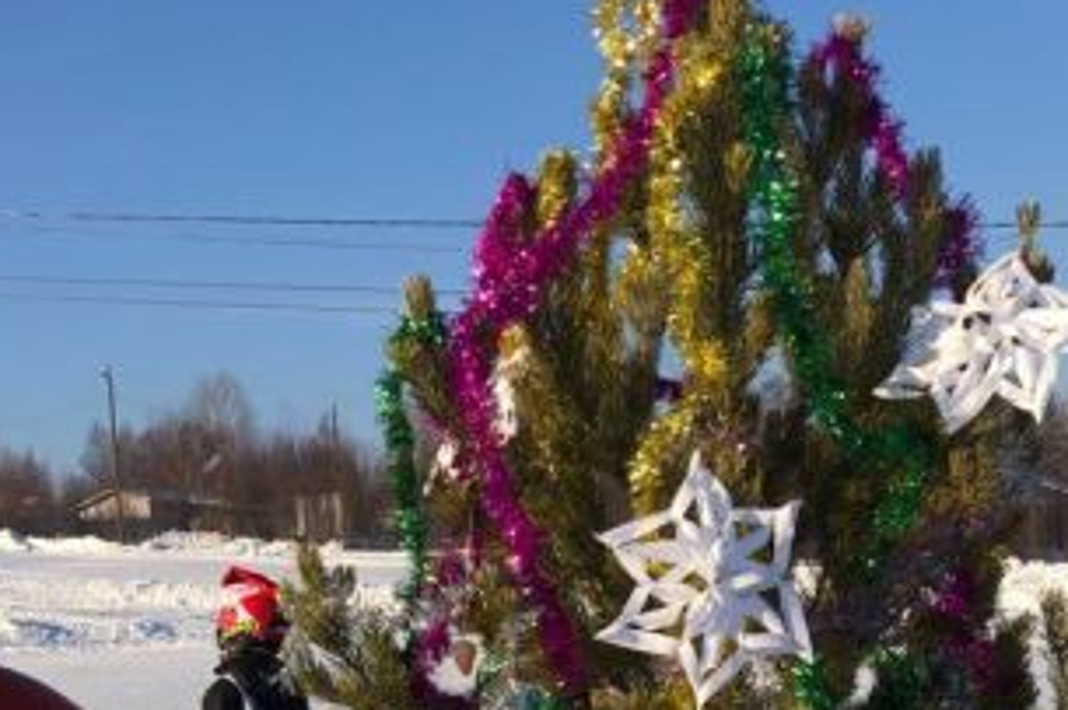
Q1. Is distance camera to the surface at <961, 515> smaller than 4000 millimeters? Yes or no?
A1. Yes.

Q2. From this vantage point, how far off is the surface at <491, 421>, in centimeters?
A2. The camera is 260.5 centimeters from the surface at <491, 421>.

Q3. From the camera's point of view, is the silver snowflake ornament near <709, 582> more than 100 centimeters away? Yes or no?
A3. Yes.

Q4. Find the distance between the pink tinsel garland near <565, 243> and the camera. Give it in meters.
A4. The depth is 2.618 meters.

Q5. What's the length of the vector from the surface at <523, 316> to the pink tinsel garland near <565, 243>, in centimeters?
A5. ~10.9 centimeters

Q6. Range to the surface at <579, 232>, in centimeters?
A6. 262.1 centimeters, roughly.

